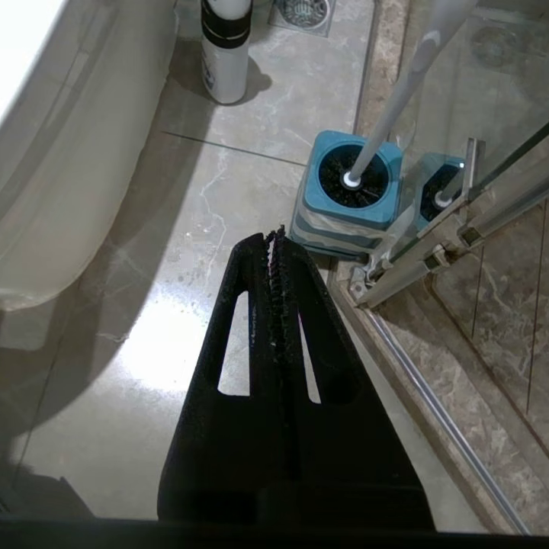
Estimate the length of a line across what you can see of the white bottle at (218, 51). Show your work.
Real size: about 5.8 cm
Endpoints: (202, 51), (247, 51)
Size in pixels = 247 - 202 = 45 px
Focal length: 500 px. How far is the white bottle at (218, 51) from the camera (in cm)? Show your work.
Depth = focal length * real size / size in pixels = 500 * 5.8 / 45 = 64.4 cm
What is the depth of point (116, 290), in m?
0.653
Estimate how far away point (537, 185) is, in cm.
28.5
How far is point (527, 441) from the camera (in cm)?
57.4
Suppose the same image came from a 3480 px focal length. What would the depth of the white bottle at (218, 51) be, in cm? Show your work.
Depth = focal length * real size / size in pixels = 3480 * 5.8 / 45 = 448.5 cm
